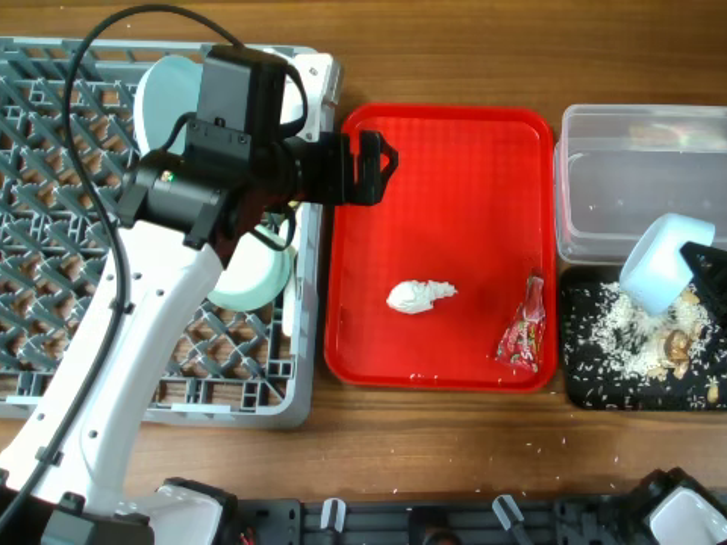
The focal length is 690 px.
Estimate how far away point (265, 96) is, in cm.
51.6
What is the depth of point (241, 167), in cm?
51.1
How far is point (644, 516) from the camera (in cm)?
69.9
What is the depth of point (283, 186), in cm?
57.5
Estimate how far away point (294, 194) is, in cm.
59.7
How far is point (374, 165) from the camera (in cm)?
61.1
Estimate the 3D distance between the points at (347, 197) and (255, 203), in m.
0.127
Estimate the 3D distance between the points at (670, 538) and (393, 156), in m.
0.432
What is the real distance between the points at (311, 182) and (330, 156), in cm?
2.8
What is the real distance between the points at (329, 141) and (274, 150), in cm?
5.6
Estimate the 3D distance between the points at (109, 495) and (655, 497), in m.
0.535
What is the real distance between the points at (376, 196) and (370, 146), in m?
0.045
